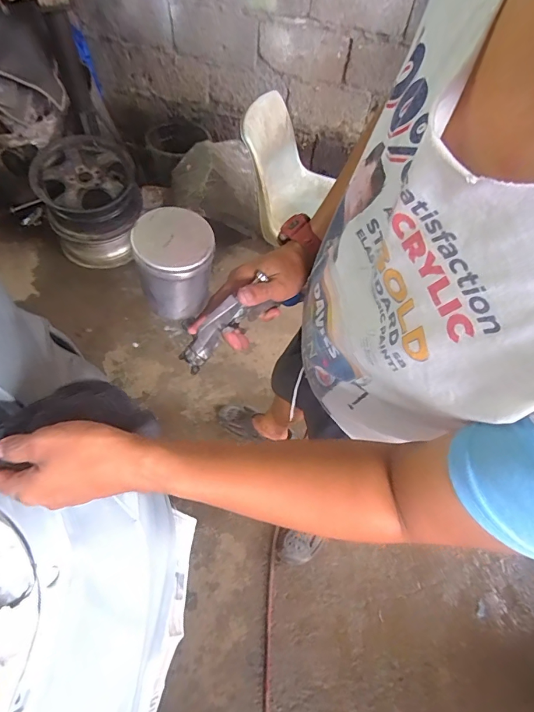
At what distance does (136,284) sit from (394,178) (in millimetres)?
1558

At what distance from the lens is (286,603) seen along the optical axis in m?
1.20

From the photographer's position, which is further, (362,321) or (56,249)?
(56,249)

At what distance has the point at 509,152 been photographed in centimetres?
20.6

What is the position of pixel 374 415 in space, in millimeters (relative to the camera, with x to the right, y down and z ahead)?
(117, 65, 437)

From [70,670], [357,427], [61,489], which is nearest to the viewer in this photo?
[61,489]

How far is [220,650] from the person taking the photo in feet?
3.75

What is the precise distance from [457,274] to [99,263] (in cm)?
186.5

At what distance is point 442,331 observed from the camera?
0.839 feet

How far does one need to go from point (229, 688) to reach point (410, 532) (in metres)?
1.11

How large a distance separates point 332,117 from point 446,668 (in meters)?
2.26

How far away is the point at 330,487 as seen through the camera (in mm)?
330

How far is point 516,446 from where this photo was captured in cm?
23.1

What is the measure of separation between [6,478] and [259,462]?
221 millimetres

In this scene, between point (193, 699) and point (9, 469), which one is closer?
point (9, 469)

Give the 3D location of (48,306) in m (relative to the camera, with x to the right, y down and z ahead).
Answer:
(-0.946, -0.215, 1.734)

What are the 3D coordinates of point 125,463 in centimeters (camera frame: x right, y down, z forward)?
(-11.7, 8.9, 33.1)

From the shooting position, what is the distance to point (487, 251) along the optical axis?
22.2 centimetres

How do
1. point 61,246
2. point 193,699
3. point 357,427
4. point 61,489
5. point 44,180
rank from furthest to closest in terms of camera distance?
point 61,246 > point 44,180 > point 193,699 > point 357,427 > point 61,489

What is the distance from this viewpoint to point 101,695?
0.57 meters

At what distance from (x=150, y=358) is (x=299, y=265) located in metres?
1.24

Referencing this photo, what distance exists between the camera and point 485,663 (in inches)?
45.63
